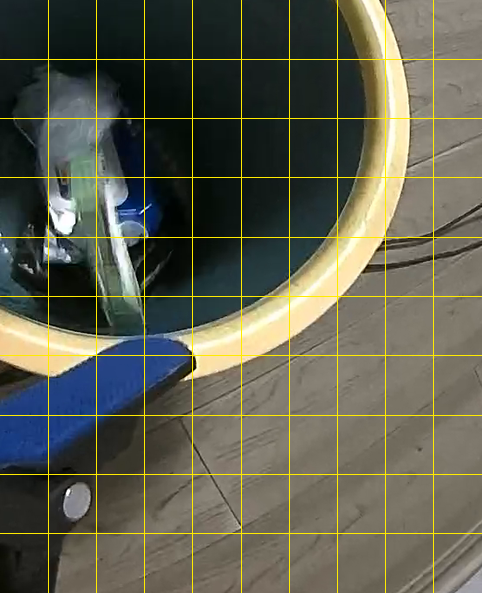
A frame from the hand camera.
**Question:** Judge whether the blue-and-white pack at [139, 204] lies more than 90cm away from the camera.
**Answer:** No.

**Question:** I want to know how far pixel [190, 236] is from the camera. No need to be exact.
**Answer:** Roughly 40cm.

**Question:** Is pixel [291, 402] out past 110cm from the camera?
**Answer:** No.

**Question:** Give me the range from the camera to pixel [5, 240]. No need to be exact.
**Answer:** Roughly 39cm.

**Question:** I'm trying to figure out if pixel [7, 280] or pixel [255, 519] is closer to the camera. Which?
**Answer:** Pixel [7, 280].

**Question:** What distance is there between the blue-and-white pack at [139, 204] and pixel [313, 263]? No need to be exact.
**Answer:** Roughly 21cm.

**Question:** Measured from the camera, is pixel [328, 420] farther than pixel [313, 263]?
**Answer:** Yes.

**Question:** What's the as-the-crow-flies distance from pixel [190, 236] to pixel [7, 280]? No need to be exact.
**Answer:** Roughly 14cm.

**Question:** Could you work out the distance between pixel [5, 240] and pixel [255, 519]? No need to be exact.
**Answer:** Roughly 31cm.

